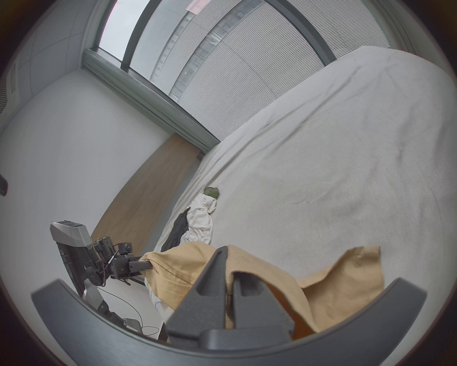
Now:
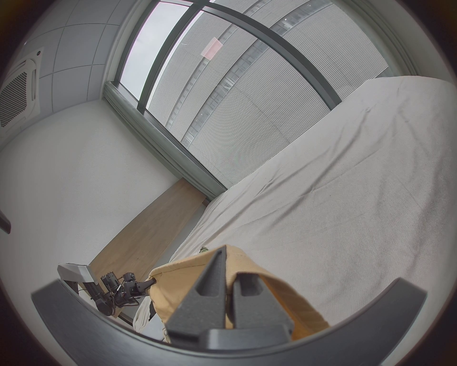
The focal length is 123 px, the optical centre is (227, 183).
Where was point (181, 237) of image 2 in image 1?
[180, 190]
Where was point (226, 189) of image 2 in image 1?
[219, 141]
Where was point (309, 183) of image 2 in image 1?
[304, 116]
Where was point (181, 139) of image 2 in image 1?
[170, 93]
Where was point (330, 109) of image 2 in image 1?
[324, 64]
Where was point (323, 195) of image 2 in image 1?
[317, 122]
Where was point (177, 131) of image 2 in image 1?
[166, 86]
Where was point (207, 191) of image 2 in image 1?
[201, 144]
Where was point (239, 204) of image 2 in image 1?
[237, 146]
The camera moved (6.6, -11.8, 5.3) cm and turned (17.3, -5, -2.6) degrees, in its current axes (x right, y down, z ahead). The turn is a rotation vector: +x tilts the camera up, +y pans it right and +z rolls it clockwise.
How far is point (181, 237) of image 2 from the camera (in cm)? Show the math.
Match in image 1: (180, 190)
Lens distortion: too large to triangulate
Estimated depth ≈ 111.9 cm
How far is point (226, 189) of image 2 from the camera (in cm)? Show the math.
Match in image 1: (219, 141)
Lens distortion: small
Without the rotation = (219, 141) rotated by (-17.3, 5, 2.6) degrees = (231, 180)
Disparity in y = 180 - 189 = -9 px, too small to triangulate
Estimated depth ≈ 146.6 cm
